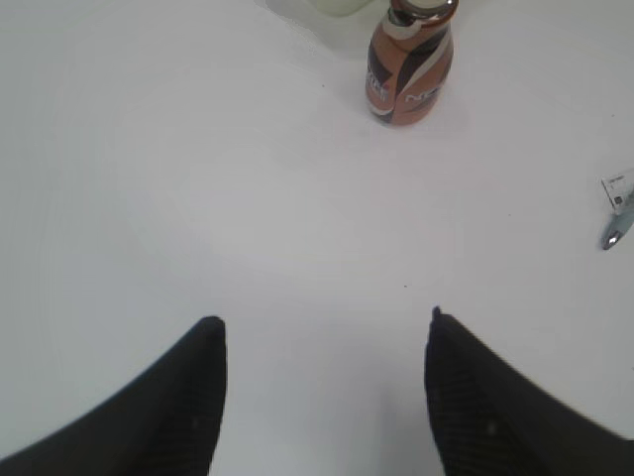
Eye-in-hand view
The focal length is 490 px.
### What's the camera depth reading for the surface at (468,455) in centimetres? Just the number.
9.3

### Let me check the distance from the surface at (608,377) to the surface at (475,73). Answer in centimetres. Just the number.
25.4

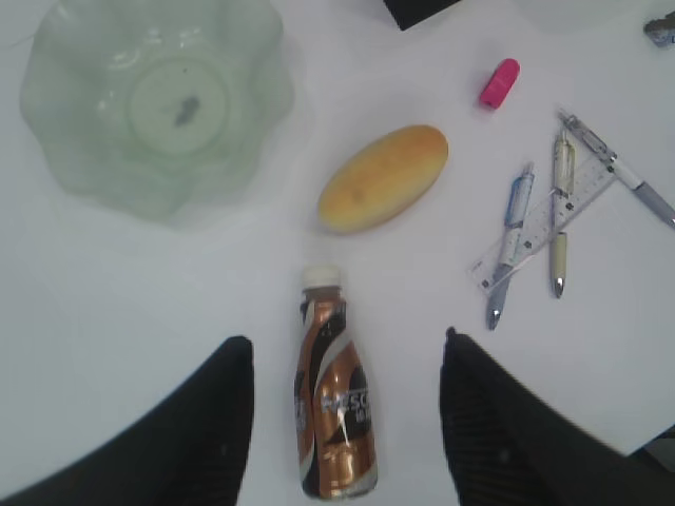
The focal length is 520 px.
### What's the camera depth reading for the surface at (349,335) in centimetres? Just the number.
40.6

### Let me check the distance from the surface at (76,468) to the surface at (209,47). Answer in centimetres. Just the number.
45.8

